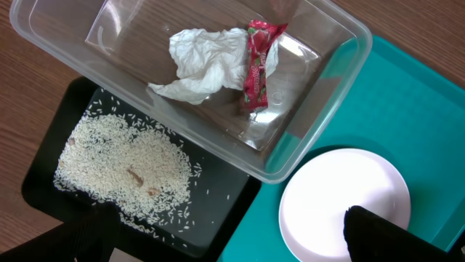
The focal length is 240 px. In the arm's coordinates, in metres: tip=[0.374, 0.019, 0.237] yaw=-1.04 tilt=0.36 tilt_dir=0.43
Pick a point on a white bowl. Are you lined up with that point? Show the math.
White bowl: pixel (347, 178)
Where the gripper would land: (226, 148)
Error right in the picture ≈ 0.176 m
Error up in the picture ≈ -0.056 m
Picture right, in the arm's axes = (cos(yaw), sin(yaw)) = (cos(-1.04), sin(-1.04)) = (0.506, -0.862)
Picture up, in the arm's axes = (-sin(yaw), cos(yaw)) = (0.862, 0.506)
Move = error right × picture right + error up × picture up = 0.176 × (0.506, -0.862) + (-0.056) × (0.862, 0.506) = (0.041, -0.180) m
Goal = tip + move = (0.374, 0.019) + (0.041, -0.180) = (0.415, -0.161) m
Length of the move = √(0.041² + (-0.180)²) = 0.185 m
Lined up (within 0.02 m)? 0.185 ≥ 0.02, so no
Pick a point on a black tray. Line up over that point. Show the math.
Black tray: pixel (223, 179)
Where the gripper would land: (226, 148)
Error right in the picture ≈ -0.004 m
Error up in the picture ≈ -0.059 m
Picture right, in the arm's axes = (cos(yaw), sin(yaw)) = (cos(-1.04), sin(-1.04)) = (0.506, -0.862)
Picture up, in the arm's axes = (-sin(yaw), cos(yaw)) = (0.862, 0.506)
Move = error right × picture right + error up × picture up = -0.004 × (0.506, -0.862) + (-0.059) × (0.862, 0.506) = (-0.053, -0.026) m
Goal = tip + move = (0.374, 0.019) + (-0.053, -0.026) = (0.321, -0.007) m
Length of the move = √((-0.053)² + (-0.026)²) = 0.059 m
Already lined up (within 0.02 m)? 0.059 ≥ 0.02, so no
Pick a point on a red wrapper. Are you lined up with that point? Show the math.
Red wrapper: pixel (264, 31)
Where the gripper would land: (226, 148)
Error right in the picture ≈ 0.047 m
Error up in the picture ≈ 0.141 m
Picture right, in the arm's axes = (cos(yaw), sin(yaw)) = (cos(-1.04), sin(-1.04)) = (0.506, -0.862)
Picture up, in the arm's axes = (-sin(yaw), cos(yaw)) = (0.862, 0.506)
Move = error right × picture right + error up × picture up = 0.047 × (0.506, -0.862) + 0.141 × (0.862, 0.506) = (0.145, 0.031) m
Goal = tip + move = (0.374, 0.019) + (0.145, 0.031) = (0.519, 0.050) m
Length of the move = √(0.145² + 0.031²) = 0.148 m
Lined up (within 0.02 m)? 0.148 ≥ 0.02, so no
